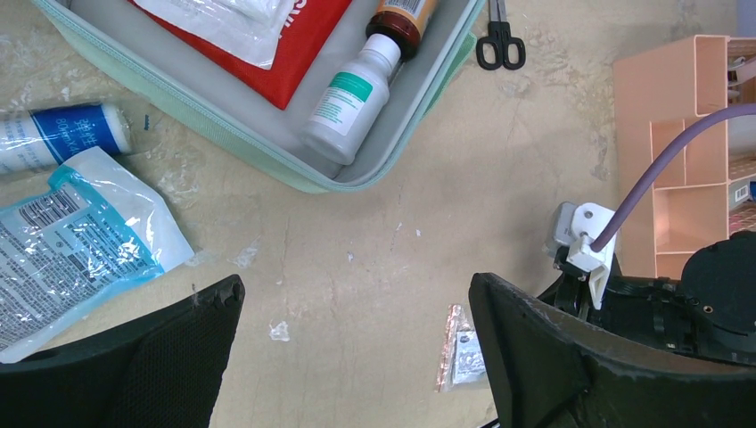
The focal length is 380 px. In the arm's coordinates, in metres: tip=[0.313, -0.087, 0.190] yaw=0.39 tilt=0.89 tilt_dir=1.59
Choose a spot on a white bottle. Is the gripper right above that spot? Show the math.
White bottle: pixel (355, 97)
Spot straight below the gripper: (280, 244)
Offset right in the picture ≈ 0.042 m
Offset up in the picture ≈ 0.109 m
Picture right, in the arm's axes = (cos(yaw), sin(yaw)) = (cos(0.39), sin(0.39)) = (0.925, 0.380)
Picture up, in the arm's axes = (-sin(yaw), cos(yaw)) = (-0.380, 0.925)
Move = offset right · picture right + offset up · picture up = 0.042 · (0.925, 0.380) + 0.109 · (-0.380, 0.925) = (-0.003, 0.117) m
New position = tip + move = (0.313, -0.087) + (-0.003, 0.117) = (0.310, 0.030) m
Distance to move = √((-0.003)² + 0.117²) = 0.117 m
Lined up (within 0.02 m)? 0.117 ≥ 0.02, so no
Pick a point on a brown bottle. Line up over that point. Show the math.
Brown bottle: pixel (405, 21)
Spot straight below the gripper: (280, 244)
Offset right in the picture ≈ 0.081 m
Offset up in the picture ≈ 0.172 m
Picture right, in the arm's axes = (cos(yaw), sin(yaw)) = (cos(0.39), sin(0.39)) = (0.925, 0.380)
Picture up, in the arm's axes = (-sin(yaw), cos(yaw)) = (-0.380, 0.925)
Move = offset right · picture right + offset up · picture up = 0.081 · (0.925, 0.380) + 0.172 · (-0.380, 0.925) = (0.010, 0.190) m
New position = tip + move = (0.313, -0.087) + (0.010, 0.190) = (0.323, 0.103) m
Distance to move = √(0.010² + 0.190²) = 0.190 m
Lined up already (within 0.02 m)? 0.190 ≥ 0.02, so no
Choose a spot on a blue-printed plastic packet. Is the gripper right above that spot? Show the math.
Blue-printed plastic packet: pixel (93, 240)
Spot straight below the gripper: (280, 244)
Offset right in the picture ≈ -0.121 m
Offset up in the picture ≈ 0.008 m
Picture right, in the arm's axes = (cos(yaw), sin(yaw)) = (cos(0.39), sin(0.39)) = (0.925, 0.380)
Picture up, in the arm's axes = (-sin(yaw), cos(yaw)) = (-0.380, 0.925)
Move = offset right · picture right + offset up · picture up = -0.121 · (0.925, 0.380) + 0.008 · (-0.380, 0.925) = (-0.115, -0.039) m
New position = tip + move = (0.313, -0.087) + (-0.115, -0.039) = (0.198, -0.126) m
Distance to move = √((-0.115)² + (-0.039)²) = 0.121 m
Lined up (within 0.02 m)? 0.121 ≥ 0.02, so no
